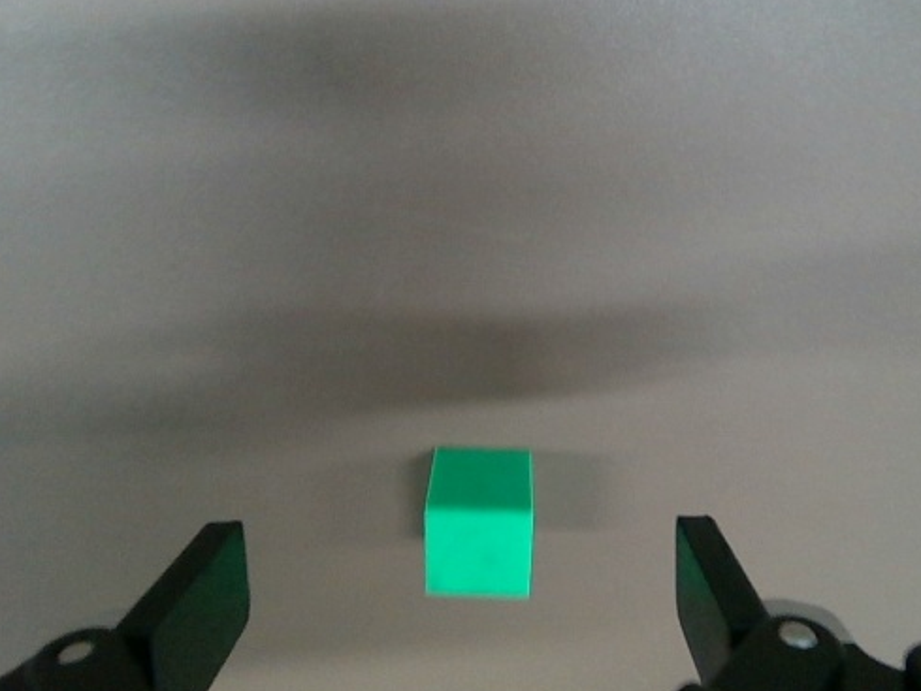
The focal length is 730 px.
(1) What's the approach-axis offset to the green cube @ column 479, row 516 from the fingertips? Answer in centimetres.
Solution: 6.4
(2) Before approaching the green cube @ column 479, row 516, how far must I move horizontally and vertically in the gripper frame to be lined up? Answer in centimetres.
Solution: right: 0.1, down: 2.7
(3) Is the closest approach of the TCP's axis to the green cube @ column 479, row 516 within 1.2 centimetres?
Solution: no
